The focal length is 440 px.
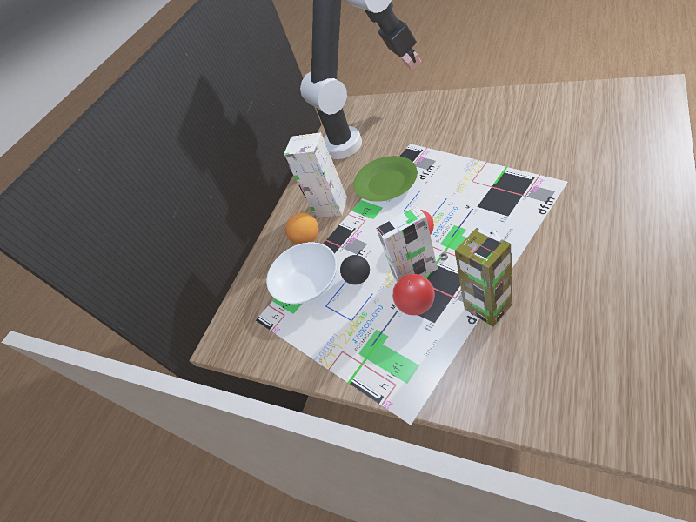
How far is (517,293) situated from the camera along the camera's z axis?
869mm

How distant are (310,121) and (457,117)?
558 millimetres

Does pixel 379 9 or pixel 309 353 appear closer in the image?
pixel 309 353

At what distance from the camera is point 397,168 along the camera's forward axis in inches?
46.72

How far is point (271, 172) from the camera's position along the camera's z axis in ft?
4.60

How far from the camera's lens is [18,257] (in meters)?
0.76

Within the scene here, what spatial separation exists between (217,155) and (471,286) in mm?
760

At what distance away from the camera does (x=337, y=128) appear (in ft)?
4.06

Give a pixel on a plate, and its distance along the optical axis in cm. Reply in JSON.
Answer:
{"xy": [385, 178], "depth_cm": 117.8}

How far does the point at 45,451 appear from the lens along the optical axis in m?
1.98

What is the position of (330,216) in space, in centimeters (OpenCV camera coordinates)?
(-4.7, -11.7, 115.7)

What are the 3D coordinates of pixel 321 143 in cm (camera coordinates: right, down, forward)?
(-6.2, -27.2, 102.7)

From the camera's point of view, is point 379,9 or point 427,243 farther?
point 379,9

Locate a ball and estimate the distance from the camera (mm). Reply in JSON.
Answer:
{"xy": [355, 270], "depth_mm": 946}

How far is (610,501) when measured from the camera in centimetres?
33.9

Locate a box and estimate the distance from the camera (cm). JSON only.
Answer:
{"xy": [408, 244], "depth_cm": 86.5}

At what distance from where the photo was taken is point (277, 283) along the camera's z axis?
1.04m

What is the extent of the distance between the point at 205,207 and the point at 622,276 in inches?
37.78

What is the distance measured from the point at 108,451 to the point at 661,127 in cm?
224.4
